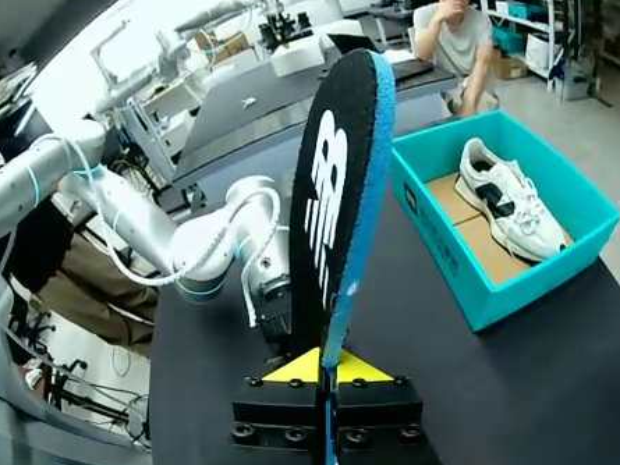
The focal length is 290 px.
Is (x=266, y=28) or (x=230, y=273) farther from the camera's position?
(x=266, y=28)

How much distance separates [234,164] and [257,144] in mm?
128

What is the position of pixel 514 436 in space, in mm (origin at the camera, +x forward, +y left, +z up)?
(261, -286, -290)

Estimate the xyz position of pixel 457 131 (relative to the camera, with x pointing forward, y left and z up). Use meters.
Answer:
(0.545, -0.313, 0.221)

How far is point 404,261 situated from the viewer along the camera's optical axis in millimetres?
527

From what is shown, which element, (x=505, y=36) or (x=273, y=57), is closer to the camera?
(x=273, y=57)

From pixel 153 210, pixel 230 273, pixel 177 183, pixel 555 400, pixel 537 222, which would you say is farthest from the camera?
pixel 177 183

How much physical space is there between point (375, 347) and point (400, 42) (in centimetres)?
454.7

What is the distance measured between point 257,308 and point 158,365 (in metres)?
0.344

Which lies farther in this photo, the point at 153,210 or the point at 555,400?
the point at 153,210

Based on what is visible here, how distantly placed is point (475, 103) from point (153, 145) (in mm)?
1976

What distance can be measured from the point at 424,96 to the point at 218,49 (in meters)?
3.544

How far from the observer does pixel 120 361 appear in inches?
62.79

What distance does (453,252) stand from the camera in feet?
1.287

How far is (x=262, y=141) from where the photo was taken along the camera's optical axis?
1096 mm

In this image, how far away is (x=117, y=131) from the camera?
6.062 ft

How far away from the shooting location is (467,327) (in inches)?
15.87

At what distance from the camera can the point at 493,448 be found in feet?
0.866

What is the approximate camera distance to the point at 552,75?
6.242 feet

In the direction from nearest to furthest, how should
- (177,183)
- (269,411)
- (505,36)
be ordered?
(269,411) → (177,183) → (505,36)

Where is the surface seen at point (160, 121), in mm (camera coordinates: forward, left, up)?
(2304, 1378, 1018)

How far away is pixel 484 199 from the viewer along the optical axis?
48.9cm

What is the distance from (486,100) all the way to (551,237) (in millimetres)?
1137
